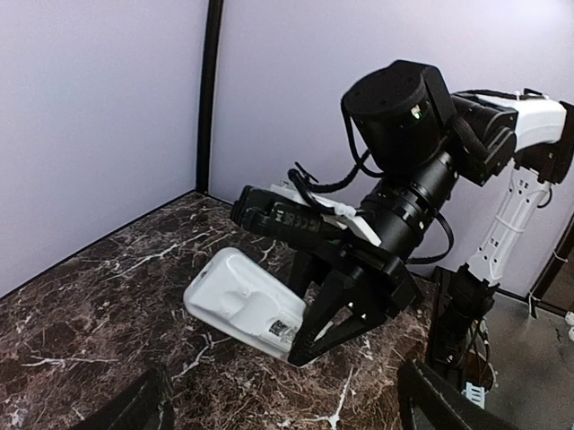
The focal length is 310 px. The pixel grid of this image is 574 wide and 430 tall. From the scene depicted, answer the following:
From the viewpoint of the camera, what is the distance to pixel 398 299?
191 mm

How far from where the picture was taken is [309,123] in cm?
73.7

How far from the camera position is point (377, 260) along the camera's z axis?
0.619 ft

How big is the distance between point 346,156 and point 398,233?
0.541 m

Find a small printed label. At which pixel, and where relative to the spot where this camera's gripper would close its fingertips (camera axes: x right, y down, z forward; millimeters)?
[281,329], offset (-1, 22, 106)

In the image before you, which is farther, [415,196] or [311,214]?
[415,196]

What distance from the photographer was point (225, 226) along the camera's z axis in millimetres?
755

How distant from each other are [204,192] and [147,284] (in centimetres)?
47.9

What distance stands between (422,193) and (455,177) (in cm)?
4.4

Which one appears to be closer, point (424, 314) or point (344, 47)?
point (424, 314)

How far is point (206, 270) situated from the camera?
0.175m

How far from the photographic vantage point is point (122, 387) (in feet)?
1.148

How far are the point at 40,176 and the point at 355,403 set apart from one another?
68.2cm

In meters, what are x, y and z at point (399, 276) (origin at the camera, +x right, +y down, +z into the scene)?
(0.075, 0.038, 0.181)

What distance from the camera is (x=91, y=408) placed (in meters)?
0.306

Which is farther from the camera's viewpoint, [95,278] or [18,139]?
[95,278]

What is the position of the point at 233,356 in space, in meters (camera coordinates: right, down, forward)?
(-0.070, 0.216, 0.436)

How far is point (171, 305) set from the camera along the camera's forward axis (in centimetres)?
50.8
